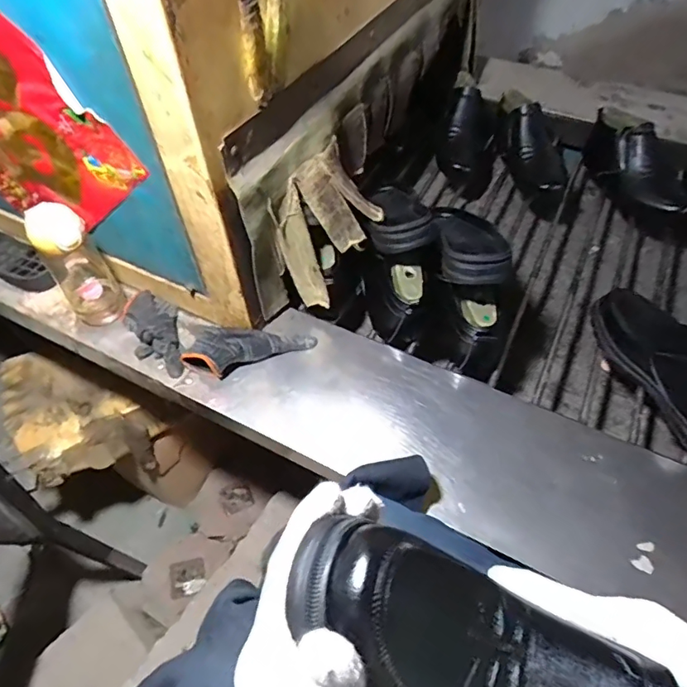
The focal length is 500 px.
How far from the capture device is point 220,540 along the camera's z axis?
120.5 centimetres

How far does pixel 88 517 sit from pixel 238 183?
108.7cm

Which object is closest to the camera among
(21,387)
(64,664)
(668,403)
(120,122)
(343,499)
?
(343,499)

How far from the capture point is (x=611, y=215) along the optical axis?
109.3cm

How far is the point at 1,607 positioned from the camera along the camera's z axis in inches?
30.20

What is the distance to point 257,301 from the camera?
707mm

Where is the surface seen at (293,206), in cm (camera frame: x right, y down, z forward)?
(-6.6, -18.0, 65.9)

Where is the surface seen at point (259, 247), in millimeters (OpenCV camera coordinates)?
(-110, -126, 656)

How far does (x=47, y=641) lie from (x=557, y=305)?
1.234 m

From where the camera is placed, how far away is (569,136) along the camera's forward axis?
3.550ft

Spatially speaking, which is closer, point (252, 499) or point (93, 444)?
point (93, 444)

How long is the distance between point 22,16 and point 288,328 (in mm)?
462

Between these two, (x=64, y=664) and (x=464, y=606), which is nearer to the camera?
(x=464, y=606)

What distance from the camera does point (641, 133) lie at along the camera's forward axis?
3.053 ft

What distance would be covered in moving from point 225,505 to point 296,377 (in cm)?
68.9

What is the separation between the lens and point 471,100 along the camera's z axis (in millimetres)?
1079

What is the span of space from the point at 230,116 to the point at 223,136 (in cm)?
2.1

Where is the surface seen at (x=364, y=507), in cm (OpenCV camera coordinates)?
(1.3, 9.8, 29.8)

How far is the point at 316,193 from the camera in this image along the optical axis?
0.676 metres

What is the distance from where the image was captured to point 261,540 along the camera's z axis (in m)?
0.995

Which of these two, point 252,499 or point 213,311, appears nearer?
point 213,311

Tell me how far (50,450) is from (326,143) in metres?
0.777

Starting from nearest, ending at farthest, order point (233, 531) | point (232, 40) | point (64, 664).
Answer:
point (232, 40), point (64, 664), point (233, 531)
